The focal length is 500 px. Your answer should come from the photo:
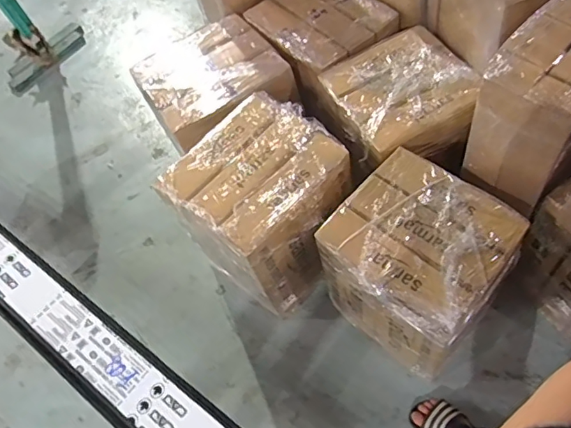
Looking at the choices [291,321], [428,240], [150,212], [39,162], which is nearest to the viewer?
[428,240]

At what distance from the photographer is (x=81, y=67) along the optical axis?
246.2cm

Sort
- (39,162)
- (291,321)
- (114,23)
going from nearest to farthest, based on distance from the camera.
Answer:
1. (291,321)
2. (39,162)
3. (114,23)

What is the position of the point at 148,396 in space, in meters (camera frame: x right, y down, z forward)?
(-0.164, 0.223, 0.645)

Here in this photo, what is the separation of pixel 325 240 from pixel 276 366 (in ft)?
1.811

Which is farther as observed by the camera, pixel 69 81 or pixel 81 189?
pixel 69 81

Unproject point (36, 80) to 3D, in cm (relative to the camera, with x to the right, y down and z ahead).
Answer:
(-111.6, -60.7, 240.6)

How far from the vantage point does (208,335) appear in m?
1.691

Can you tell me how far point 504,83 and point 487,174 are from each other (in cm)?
30.6

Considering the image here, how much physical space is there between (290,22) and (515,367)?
133.7 cm

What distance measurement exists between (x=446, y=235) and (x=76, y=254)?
1384 millimetres

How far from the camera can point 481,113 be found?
3.754ft

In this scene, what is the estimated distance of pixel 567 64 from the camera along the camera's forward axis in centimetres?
102.3

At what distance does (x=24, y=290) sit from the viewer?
776mm

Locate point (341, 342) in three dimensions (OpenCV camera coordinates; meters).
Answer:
(0.180, 0.403, 1.568)

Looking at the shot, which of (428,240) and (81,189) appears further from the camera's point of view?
(81,189)

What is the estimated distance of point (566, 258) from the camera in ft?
3.969

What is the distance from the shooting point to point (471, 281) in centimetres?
110.5

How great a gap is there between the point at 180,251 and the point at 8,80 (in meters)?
1.326

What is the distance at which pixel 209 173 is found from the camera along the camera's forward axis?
1392mm

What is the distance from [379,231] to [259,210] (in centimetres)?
30.9

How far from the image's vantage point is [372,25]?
64.64 inches

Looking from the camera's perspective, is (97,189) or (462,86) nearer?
(462,86)
